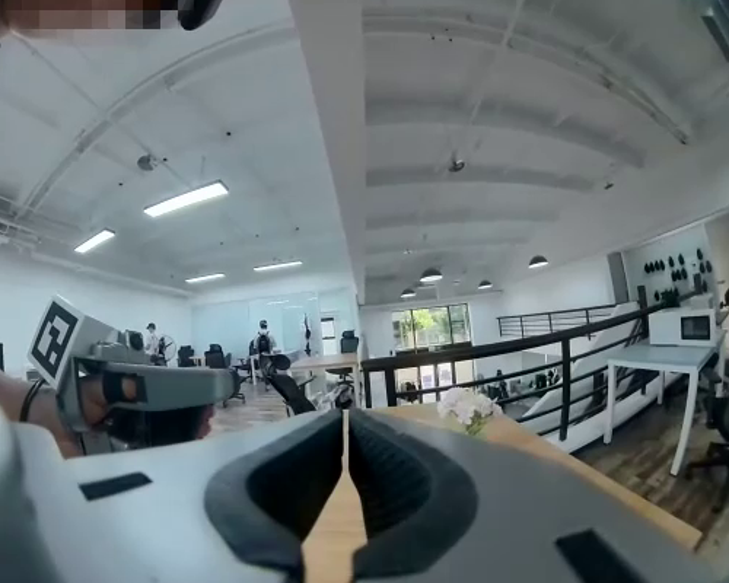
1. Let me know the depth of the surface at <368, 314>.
602.9 centimeters
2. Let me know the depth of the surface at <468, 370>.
801.3 centimeters
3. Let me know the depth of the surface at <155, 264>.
448.3 centimeters
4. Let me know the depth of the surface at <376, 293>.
614.0 centimeters
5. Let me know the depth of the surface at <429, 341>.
598.4 centimeters
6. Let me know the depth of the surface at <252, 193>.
345.9 centimeters
